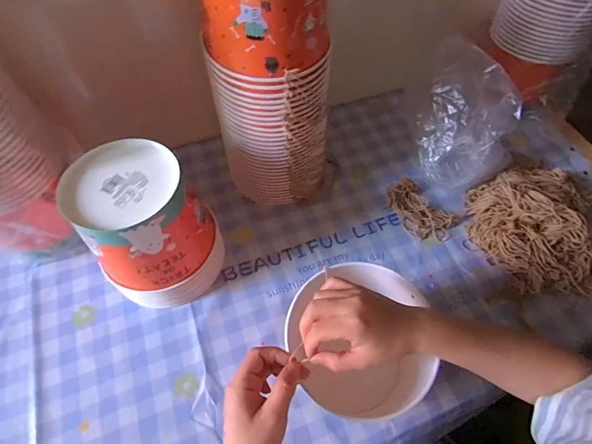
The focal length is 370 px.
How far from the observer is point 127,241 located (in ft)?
1.365

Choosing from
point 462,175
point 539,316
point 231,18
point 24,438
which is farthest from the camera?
point 462,175

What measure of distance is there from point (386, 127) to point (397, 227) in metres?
0.233

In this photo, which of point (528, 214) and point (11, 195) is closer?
point (11, 195)

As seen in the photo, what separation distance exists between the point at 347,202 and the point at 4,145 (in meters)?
0.472

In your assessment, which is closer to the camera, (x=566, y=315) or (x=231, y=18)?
(x=231, y=18)

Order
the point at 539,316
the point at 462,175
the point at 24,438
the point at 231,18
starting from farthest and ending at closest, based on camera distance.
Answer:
the point at 462,175, the point at 539,316, the point at 24,438, the point at 231,18

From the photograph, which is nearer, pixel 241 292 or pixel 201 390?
pixel 201 390

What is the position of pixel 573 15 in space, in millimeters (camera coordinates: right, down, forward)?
(456, -339, 576)

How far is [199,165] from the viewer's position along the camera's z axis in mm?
670

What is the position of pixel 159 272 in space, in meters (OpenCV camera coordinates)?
(-0.171, 0.064, 0.478)

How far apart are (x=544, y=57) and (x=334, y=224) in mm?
505

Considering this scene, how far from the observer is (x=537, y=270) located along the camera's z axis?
542mm

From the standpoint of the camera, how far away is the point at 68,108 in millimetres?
752

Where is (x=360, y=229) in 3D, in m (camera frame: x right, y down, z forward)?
(0.110, 0.013, 0.616)

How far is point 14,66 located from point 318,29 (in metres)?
0.570

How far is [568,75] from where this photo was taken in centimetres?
65.7

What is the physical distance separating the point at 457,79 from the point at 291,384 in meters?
0.518

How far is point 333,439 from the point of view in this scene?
452mm

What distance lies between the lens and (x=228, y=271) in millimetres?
577

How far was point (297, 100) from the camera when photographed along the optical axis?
17.97 inches

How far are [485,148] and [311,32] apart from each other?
334 mm

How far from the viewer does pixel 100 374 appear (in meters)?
0.503
